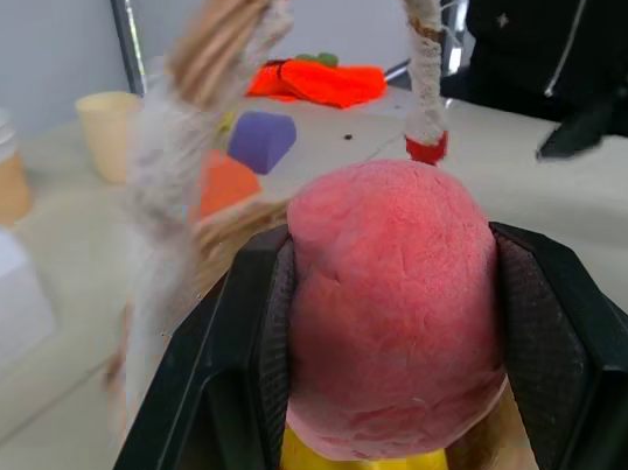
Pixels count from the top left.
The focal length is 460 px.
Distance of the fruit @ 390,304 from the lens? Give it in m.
0.077 m.
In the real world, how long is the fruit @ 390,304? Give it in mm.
59 mm.
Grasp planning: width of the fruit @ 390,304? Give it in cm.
I'd put it at 3.7 cm.
